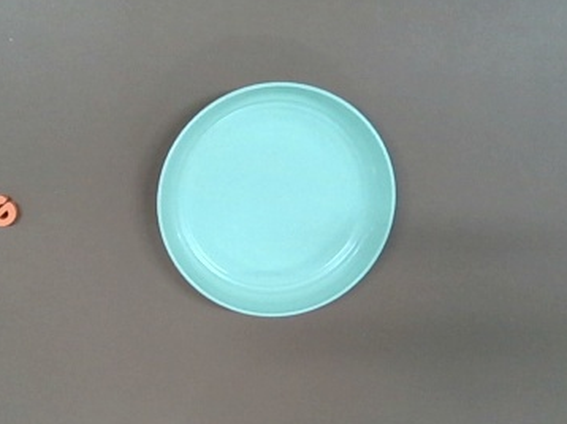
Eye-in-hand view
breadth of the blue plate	19.7cm
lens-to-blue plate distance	52.8cm
